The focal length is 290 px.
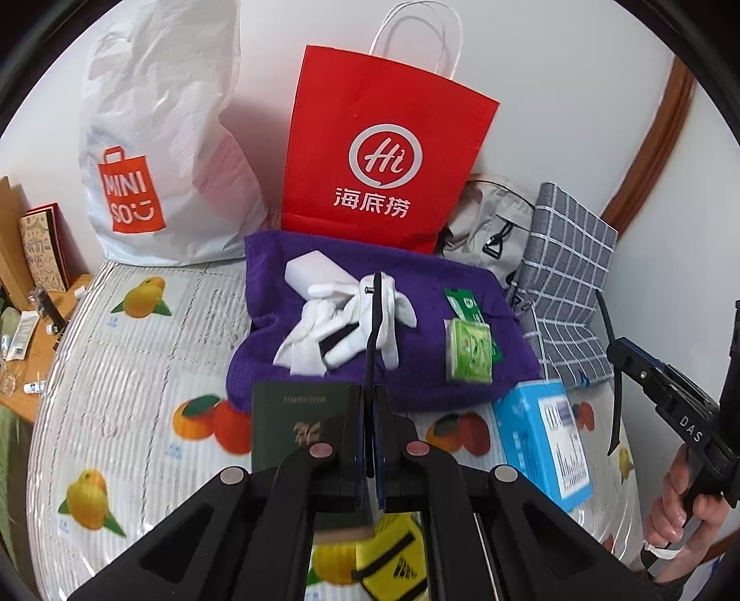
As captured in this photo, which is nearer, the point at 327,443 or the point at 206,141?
the point at 327,443

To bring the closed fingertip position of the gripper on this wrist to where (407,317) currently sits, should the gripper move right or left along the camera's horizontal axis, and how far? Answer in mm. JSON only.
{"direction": "right", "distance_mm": 42}

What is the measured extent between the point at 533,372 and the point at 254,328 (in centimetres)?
32.9

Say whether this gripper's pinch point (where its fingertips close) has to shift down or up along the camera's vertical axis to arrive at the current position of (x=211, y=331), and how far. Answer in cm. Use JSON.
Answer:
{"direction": "up", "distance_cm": 2.4}

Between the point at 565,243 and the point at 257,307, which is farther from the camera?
the point at 565,243

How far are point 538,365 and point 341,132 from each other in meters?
0.372

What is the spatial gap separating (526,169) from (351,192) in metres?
0.362

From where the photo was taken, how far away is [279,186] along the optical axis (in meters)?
0.356

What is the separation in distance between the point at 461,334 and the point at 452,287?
0.113m

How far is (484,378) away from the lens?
0.296m

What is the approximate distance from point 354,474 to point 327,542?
122 millimetres

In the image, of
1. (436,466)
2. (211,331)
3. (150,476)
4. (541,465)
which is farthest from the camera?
(211,331)

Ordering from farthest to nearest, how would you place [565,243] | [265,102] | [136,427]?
[565,243]
[265,102]
[136,427]

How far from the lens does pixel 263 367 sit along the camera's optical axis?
22.7 centimetres

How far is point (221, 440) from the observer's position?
0.212 metres

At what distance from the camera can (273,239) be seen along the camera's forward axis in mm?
324

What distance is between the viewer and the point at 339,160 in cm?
29.0

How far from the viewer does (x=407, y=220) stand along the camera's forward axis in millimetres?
363

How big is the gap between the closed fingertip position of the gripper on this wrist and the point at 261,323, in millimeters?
155

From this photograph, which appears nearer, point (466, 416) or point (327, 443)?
point (327, 443)

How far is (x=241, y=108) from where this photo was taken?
0.296m

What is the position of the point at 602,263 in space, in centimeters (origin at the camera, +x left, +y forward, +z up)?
(-46.2, 40.1, 11.3)

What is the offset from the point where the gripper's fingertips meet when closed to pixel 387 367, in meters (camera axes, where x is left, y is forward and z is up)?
(-0.023, 0.157, -0.013)

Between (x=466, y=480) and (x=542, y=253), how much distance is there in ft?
1.244

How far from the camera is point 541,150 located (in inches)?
15.22

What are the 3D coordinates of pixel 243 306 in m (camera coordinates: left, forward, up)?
(0.139, 0.303, 0.017)

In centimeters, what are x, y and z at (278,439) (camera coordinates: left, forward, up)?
(5.9, 17.4, -8.0)
